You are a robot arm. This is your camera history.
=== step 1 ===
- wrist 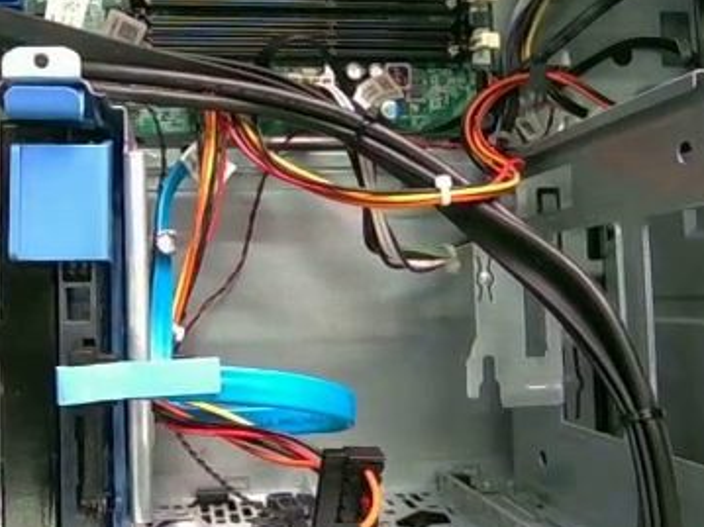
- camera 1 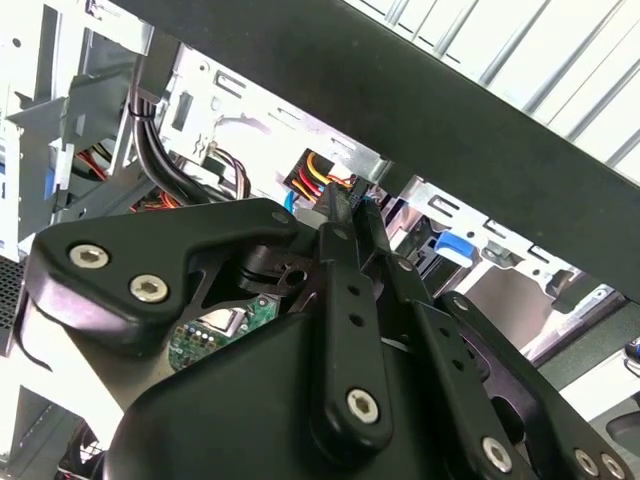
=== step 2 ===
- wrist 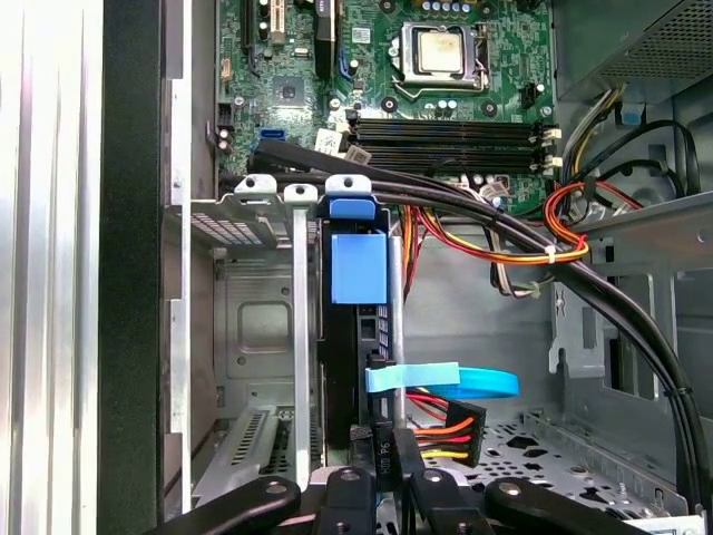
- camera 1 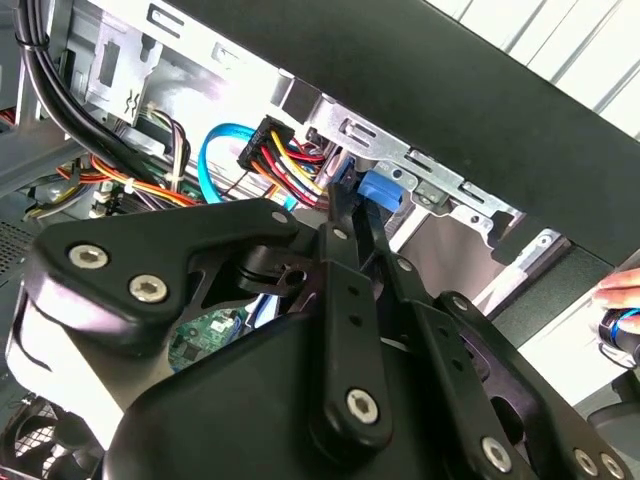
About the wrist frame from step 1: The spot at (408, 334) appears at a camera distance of 14 inches.
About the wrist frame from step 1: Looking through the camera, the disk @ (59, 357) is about 7 inches away.
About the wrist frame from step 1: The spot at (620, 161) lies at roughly 10 inches from the camera.
